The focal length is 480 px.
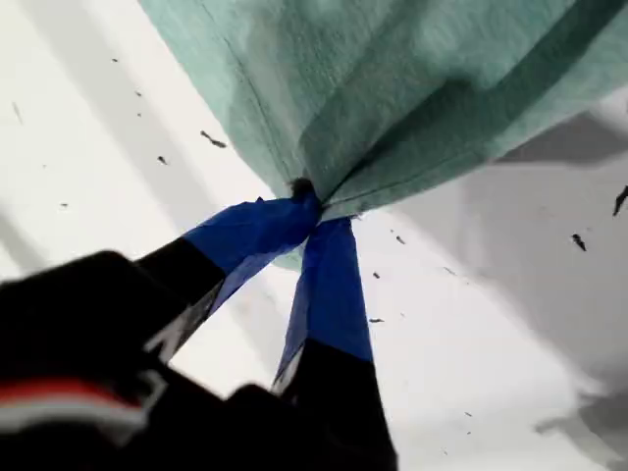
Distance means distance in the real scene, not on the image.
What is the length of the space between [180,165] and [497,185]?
10.8cm

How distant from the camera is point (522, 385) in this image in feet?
0.548

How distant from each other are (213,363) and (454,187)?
17.9 centimetres

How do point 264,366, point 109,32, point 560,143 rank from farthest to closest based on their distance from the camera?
point 264,366, point 109,32, point 560,143

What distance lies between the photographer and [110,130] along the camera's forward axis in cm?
17.9

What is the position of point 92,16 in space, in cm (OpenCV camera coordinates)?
(-6.7, -6.7, 14.9)

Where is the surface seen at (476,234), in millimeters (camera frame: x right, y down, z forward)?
(47, 0, 136)

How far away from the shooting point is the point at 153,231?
20.7cm

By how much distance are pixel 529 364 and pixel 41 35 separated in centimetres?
19.7

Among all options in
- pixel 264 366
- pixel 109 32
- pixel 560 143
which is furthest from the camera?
pixel 264 366

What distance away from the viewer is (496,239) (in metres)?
0.134

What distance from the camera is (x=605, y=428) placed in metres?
0.163

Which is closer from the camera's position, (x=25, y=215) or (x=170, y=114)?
(x=170, y=114)

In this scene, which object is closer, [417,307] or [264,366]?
[417,307]

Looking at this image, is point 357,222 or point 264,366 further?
point 264,366

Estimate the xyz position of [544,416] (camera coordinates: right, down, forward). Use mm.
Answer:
(83, 64, 172)

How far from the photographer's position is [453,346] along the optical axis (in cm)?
17.0

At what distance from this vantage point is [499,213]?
0.128 metres

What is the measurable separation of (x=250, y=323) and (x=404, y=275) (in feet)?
0.291

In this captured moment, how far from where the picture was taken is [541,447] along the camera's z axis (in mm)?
184

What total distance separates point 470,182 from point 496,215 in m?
0.012

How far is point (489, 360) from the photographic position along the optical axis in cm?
16.6

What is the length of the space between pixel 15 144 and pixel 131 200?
0.062m
